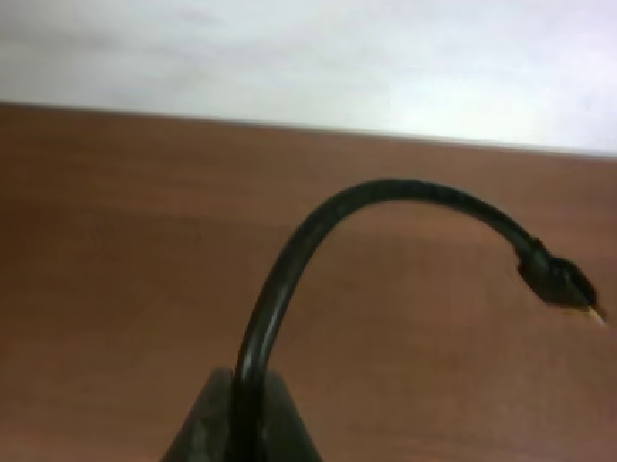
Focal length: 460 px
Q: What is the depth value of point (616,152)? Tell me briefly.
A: Depth: 0.672 m.
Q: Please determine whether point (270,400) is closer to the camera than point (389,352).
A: Yes.
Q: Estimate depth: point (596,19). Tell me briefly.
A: 0.482 m, roughly.
